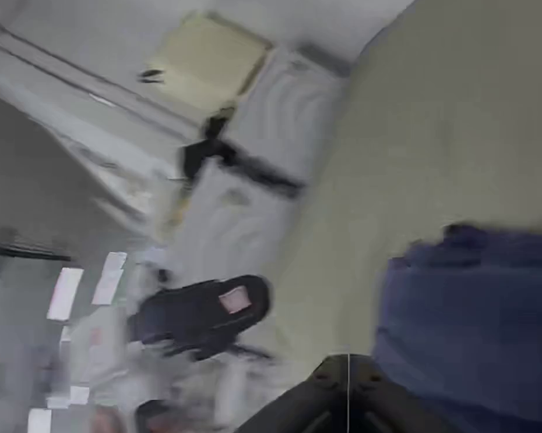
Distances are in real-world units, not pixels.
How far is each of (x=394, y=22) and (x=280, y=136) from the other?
63.1 cm

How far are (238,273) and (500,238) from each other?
1.002 m

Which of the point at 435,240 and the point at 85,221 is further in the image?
the point at 85,221

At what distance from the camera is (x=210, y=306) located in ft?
0.797

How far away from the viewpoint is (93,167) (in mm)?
3163

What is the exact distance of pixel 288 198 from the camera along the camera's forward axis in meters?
1.247

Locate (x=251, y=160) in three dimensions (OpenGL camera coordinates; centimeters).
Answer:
(-7.8, 21.1, -126.1)

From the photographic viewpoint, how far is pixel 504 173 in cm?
23.7

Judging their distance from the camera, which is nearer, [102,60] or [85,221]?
[102,60]

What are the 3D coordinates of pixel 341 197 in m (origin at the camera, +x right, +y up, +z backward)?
(0.145, 0.039, -0.670)

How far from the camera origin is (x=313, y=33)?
1375mm

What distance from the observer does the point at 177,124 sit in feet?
6.865

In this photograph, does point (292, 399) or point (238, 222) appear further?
point (238, 222)

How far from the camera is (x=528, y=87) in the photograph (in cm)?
23.5

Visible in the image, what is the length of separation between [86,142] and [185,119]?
1117 mm

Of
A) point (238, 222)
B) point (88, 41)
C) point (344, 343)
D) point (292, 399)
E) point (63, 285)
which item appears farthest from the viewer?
point (63, 285)

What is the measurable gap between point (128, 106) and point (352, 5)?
5.115 ft

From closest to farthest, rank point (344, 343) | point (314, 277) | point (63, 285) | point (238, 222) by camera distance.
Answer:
point (344, 343) → point (314, 277) → point (238, 222) → point (63, 285)

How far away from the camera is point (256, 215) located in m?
1.201

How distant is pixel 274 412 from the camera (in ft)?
0.241

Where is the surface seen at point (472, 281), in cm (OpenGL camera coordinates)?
(14.5, -5.0, -20.7)

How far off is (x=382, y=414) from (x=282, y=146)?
4.067ft

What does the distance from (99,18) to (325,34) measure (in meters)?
1.676
